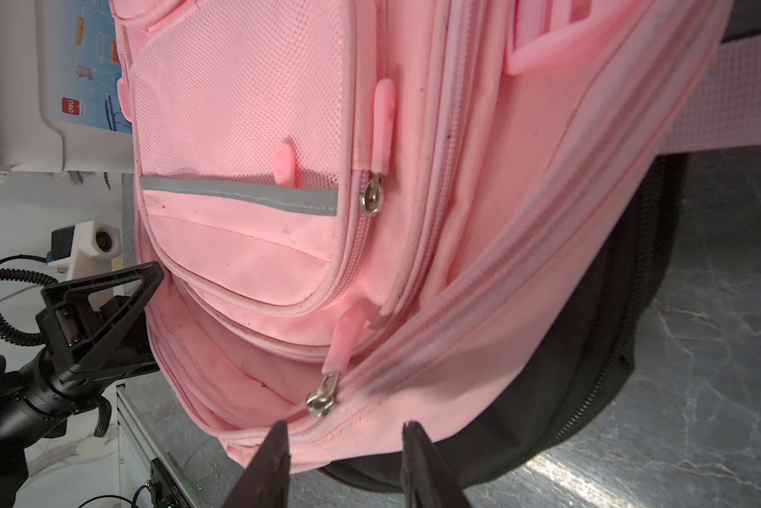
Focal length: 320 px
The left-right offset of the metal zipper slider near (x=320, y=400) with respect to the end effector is 0.8 centimetres left.
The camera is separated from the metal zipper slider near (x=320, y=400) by 11.4 centimetres.
